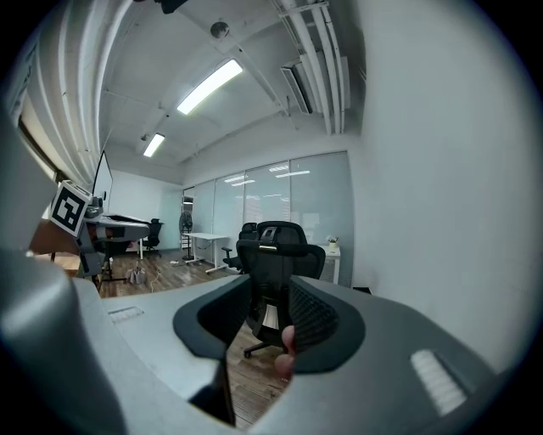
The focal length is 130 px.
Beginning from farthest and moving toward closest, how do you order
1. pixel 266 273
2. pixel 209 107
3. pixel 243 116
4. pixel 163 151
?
pixel 163 151
pixel 243 116
pixel 209 107
pixel 266 273

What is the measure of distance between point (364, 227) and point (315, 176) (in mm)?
1179

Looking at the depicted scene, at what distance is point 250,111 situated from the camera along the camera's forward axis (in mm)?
2280

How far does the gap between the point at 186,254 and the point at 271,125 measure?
466.5cm

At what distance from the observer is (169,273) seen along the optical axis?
2179mm

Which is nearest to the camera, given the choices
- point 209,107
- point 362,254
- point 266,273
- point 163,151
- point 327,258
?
point 266,273

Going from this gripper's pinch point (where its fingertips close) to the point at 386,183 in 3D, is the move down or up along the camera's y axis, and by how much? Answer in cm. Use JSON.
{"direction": "up", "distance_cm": 39.7}

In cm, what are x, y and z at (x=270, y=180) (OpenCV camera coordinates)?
(1.1, -70.3, 259.5)

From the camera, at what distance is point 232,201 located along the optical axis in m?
3.043

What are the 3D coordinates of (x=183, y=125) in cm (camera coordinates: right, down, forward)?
(-212.1, -220.7, 245.1)

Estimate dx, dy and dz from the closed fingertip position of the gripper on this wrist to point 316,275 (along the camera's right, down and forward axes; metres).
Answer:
(0.243, 0.258, 0.494)

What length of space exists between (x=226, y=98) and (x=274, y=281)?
3012 mm

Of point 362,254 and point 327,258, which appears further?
point 362,254

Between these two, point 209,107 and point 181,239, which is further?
point 181,239

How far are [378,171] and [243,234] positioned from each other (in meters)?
2.119

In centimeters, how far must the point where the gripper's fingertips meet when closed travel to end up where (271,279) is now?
69.6

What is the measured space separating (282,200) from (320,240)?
39.20 inches

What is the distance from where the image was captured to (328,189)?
204.6cm

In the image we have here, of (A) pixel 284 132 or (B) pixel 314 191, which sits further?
(A) pixel 284 132

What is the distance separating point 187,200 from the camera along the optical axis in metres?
4.242

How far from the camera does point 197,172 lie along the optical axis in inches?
155.37

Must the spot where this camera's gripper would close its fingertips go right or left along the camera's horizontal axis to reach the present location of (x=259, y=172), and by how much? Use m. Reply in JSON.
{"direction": "left", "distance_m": 0.222}

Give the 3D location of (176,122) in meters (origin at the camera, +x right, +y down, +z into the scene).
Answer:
(-2.252, -2.213, 2.297)

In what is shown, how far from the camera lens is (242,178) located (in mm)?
2952

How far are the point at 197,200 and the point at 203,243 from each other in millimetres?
1425

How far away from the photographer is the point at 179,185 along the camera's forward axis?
4.300 m

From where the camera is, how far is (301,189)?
2272 mm
